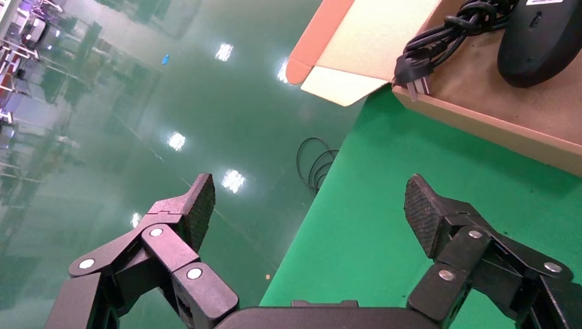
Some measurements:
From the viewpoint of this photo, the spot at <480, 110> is 30 centimeters away.
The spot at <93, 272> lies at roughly 9 centimeters from the camera.
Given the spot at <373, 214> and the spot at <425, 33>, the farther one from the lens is the spot at <373, 214>.
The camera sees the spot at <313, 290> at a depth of 36 centimeters.
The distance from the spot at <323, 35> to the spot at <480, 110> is 25 centimeters.
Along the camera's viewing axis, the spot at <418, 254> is 31 centimeters out.
